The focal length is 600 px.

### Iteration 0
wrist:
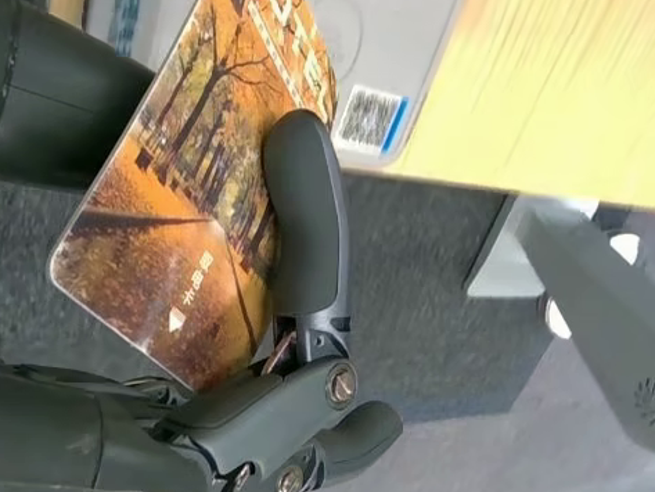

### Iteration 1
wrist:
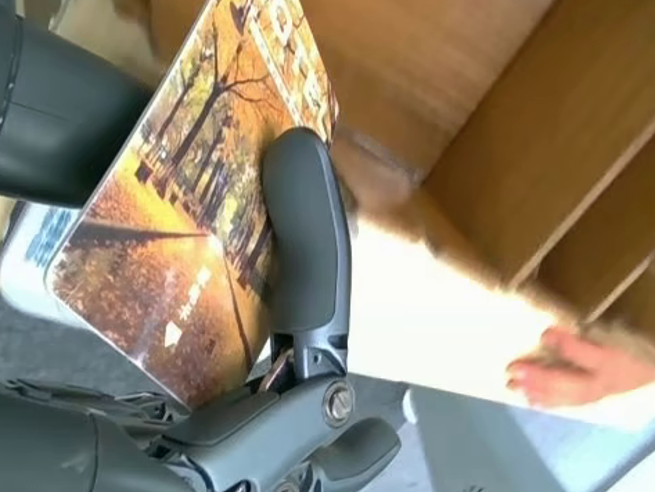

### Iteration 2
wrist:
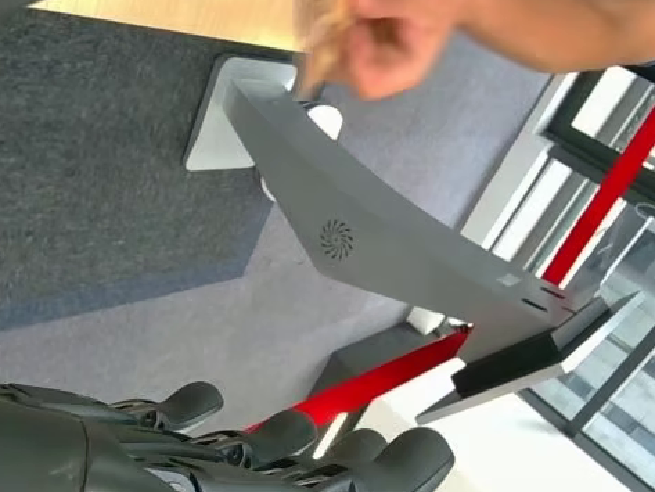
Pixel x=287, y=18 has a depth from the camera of 0.4 meters.
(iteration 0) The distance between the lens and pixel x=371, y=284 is 1.4 meters.
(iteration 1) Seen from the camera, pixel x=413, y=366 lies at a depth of 0.4 meters.
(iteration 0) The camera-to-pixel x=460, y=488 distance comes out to 2.3 meters.
